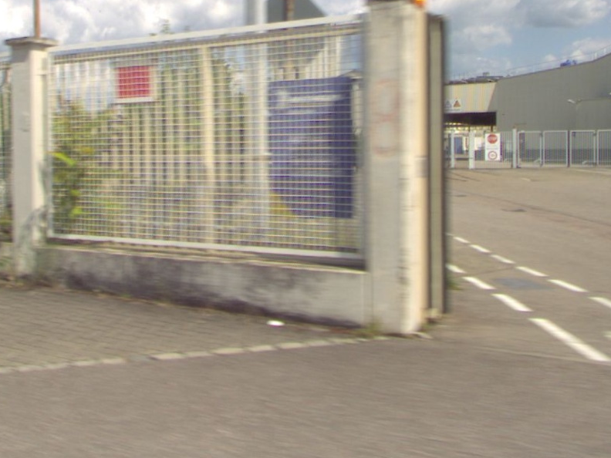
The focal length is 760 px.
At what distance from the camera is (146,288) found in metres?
6.95

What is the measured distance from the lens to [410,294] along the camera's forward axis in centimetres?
600

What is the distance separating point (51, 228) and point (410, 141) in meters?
3.87

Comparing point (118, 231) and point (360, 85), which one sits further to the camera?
point (118, 231)

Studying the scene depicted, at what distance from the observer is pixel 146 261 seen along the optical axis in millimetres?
6933

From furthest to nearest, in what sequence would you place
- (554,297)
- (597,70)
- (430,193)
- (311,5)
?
(597,70)
(311,5)
(554,297)
(430,193)

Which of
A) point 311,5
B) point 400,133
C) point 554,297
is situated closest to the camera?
point 400,133

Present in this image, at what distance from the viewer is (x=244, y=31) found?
6491 millimetres

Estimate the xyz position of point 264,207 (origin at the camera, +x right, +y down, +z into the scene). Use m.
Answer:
(-0.39, -0.20, 7.10)

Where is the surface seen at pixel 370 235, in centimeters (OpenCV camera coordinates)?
(51, 4, 628)

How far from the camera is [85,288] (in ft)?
23.7

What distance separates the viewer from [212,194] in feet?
23.4

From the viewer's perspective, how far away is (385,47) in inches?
231

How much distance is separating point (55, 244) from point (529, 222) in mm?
11977

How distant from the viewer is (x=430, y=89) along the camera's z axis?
624cm

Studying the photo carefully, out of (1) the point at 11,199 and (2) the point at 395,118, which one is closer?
(2) the point at 395,118

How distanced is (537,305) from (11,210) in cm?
528

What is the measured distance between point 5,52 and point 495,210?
15.0 m

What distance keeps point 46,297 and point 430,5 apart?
429 centimetres

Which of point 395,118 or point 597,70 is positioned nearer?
point 395,118

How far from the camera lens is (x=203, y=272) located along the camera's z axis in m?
6.68

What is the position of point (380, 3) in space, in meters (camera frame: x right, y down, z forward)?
(0.56, -1.66, 5.83)

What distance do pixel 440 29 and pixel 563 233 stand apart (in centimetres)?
951
